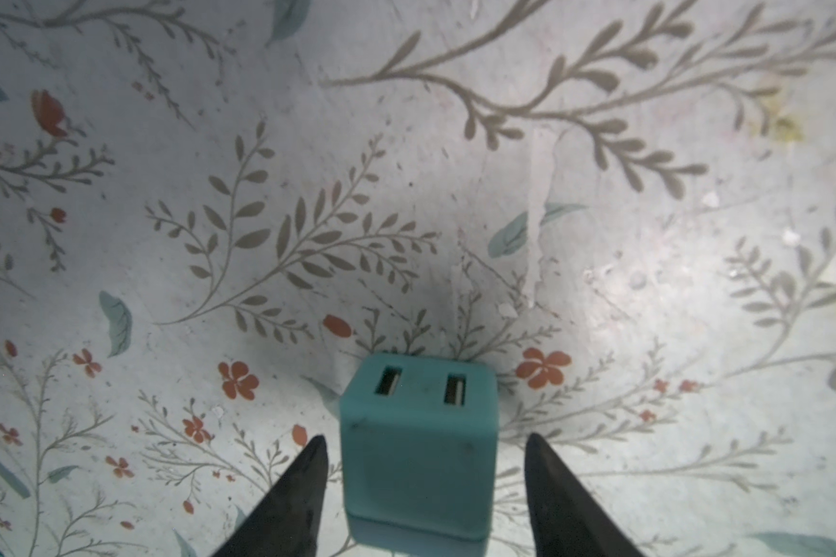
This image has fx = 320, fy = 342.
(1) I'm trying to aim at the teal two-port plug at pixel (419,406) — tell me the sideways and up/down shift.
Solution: About 0.1 centimetres to the left and 2.3 centimetres up.
